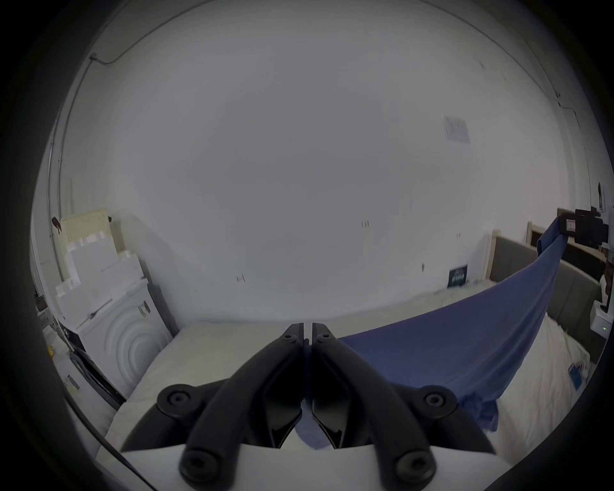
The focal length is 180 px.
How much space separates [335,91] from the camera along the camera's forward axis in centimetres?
64.4

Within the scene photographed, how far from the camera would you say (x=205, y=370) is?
0.570 metres

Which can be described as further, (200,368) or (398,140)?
(398,140)

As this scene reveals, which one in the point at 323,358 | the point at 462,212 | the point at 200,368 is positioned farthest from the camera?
the point at 462,212

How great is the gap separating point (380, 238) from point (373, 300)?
0.351 m

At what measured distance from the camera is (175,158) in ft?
2.342

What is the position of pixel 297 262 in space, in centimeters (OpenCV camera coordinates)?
(-4.7, 7.8, 86.4)

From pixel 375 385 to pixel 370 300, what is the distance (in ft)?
3.151

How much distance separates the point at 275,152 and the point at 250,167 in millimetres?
133

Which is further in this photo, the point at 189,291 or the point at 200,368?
the point at 189,291

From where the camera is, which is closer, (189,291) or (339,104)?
(339,104)

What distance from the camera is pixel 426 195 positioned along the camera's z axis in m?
0.775

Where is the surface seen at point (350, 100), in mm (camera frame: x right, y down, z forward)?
(203, -682, 656)

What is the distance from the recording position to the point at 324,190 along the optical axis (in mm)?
775

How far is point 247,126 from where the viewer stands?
0.690 meters

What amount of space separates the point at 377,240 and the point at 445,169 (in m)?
0.565

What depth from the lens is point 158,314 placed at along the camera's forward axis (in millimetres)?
814

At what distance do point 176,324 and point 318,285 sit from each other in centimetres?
106.3

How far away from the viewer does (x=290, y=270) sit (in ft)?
2.872

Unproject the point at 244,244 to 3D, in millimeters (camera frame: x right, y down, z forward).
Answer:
(-302, -8, 840)

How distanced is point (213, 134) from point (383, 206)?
0.895m

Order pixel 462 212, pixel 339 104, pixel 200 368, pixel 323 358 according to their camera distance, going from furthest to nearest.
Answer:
pixel 462 212
pixel 339 104
pixel 200 368
pixel 323 358

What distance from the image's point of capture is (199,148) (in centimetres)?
70.8
